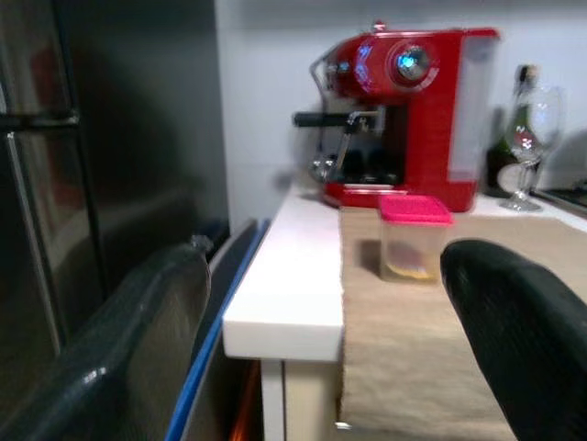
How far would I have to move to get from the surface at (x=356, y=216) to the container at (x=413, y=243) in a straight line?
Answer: 228 mm
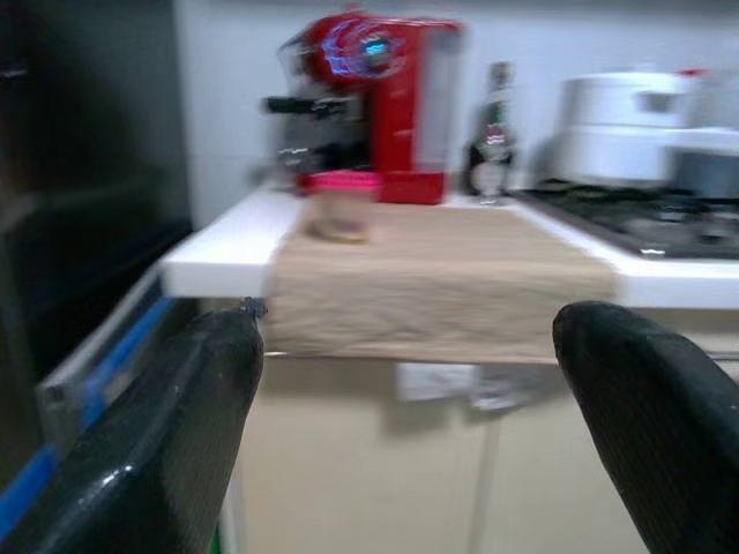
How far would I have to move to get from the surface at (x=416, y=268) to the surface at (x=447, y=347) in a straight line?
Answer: 81 mm
